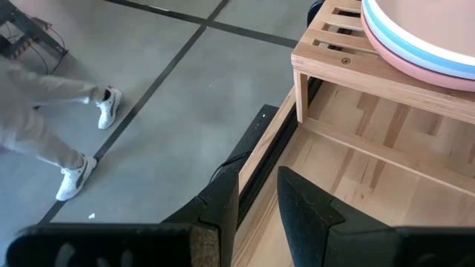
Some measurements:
Input: How far forward must the end effector still travel before its fingertips come level with the pale pink plate at (449, 81)? Tell me briefly.
Output: 95 millimeters ahead.
Input: What's the sideways correction so the jaws line up with the pale pink plate at (449, 81)? Tell me briefly.
Output: 156 millimeters to the right or so.
Input: In the hand cam, gripper up or down to aim squarely at the pale pink plate at (449, 81)? Answer in a sentence.
Output: It has to go up to point at the pale pink plate at (449, 81).
